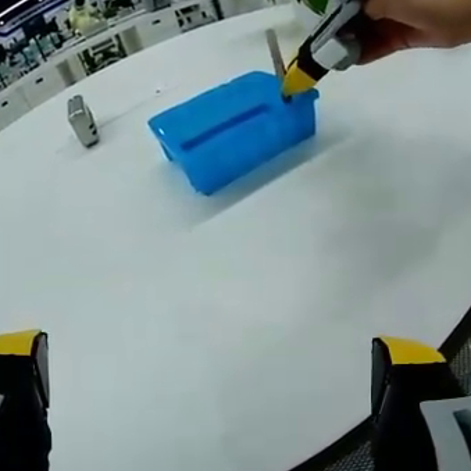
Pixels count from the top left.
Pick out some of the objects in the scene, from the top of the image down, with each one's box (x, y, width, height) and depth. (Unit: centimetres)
blue plastic basket: [149, 72, 169, 123], 36.4 cm
small gray metal object: [68, 94, 32, 53], 42.8 cm

